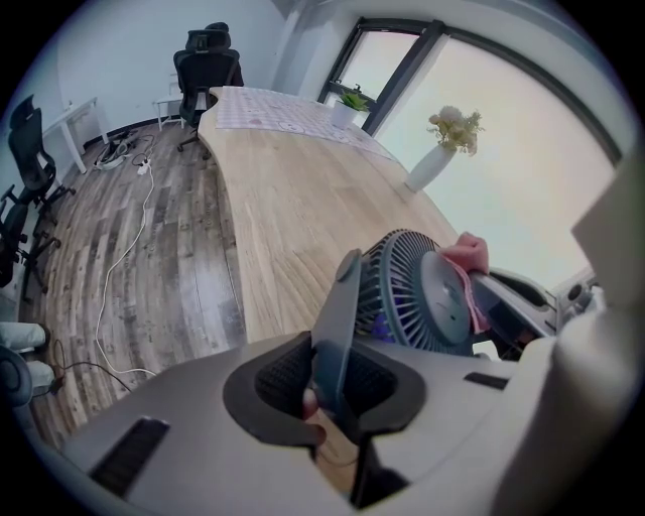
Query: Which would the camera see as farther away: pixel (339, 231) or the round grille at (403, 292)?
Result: pixel (339, 231)
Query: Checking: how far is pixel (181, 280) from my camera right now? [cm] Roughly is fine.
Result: 70 centimetres
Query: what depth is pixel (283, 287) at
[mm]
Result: 151 millimetres
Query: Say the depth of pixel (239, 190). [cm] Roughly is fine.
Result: 19 centimetres
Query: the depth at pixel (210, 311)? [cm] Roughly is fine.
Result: 70 centimetres
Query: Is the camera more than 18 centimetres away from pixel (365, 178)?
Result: yes
